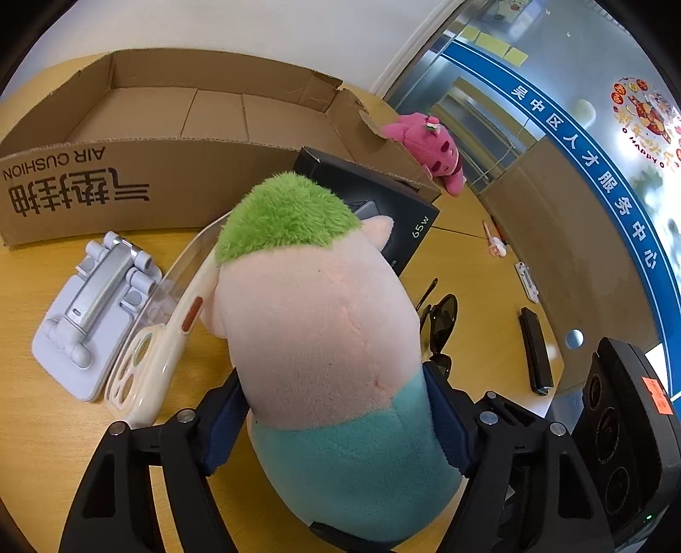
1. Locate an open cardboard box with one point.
(127, 179)
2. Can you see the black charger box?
Yes
